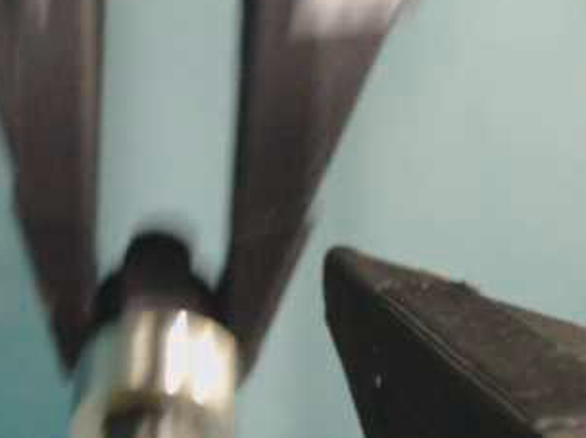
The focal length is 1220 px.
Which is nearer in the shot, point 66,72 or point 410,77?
point 66,72

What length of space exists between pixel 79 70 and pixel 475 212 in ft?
0.55

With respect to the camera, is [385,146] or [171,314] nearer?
[171,314]

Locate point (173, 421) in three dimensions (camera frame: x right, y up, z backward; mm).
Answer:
(-14, -24, -146)

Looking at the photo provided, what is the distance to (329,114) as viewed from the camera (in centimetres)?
15.0

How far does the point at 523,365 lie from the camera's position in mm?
98

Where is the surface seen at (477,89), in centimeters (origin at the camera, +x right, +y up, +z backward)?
(4.7, 3.3, -31.7)

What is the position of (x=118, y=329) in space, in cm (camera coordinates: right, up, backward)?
(-2.1, -1.4, -14.9)

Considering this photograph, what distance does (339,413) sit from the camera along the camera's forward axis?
26.1cm

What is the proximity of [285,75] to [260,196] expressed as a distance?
0.01m

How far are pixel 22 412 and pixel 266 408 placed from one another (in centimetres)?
5.1

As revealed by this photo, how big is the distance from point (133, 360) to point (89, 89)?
1.31 inches

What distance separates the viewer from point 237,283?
152 mm

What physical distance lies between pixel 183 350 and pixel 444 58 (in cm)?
18.9

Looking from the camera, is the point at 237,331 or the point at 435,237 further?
the point at 435,237

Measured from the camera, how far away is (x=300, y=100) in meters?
0.15

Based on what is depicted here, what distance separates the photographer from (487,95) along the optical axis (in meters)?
0.32

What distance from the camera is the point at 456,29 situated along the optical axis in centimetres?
32.7

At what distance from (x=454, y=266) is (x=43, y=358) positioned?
9.8 centimetres

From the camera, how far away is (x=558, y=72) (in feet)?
1.07

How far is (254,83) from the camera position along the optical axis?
15.0 cm
